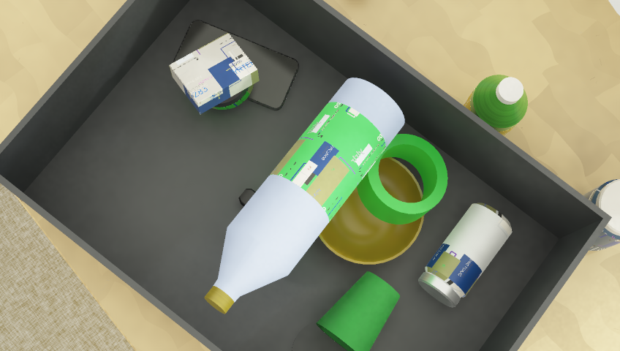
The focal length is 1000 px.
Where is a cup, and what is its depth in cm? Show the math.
Pixel: (360, 314)
Endpoints: (343, 295), (380, 330)
Apparent size = √((380 − 343)² + (330 − 295)²) = 51 px
Real size ≈ 6.2 cm
Depth = focal length × real size / apparent size = 1000 × 6.2 / 51 = 121.6 cm
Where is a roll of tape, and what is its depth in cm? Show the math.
Pixel: (427, 171)
Endpoints: (379, 218), (433, 147)
Apparent size = √((433 − 379)² + (218 − 147)²) = 89 px
Real size ≈ 11.2 cm
Depth = focal length × real size / apparent size = 1000 × 11.2 / 89 = 125.8 cm
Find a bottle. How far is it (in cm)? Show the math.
Pixel: (305, 190)
Endpoints: (214, 306), (382, 90)
Apparent size = √((382 − 214)² + (306 − 90)²) = 274 px
Real size ≈ 31.5 cm
Depth = focal length × real size / apparent size = 1000 × 31.5 / 274 = 115.0 cm
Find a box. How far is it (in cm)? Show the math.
Pixel: (214, 73)
Endpoints: (182, 90), (245, 54)
Apparent size = √((245 − 182)² + (90 − 54)²) = 73 px
Real size ≈ 9.0 cm
Depth = focal length × real size / apparent size = 1000 × 9.0 / 73 = 123.3 cm
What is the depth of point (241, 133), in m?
1.313
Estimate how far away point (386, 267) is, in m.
1.288
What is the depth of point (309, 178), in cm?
111.7
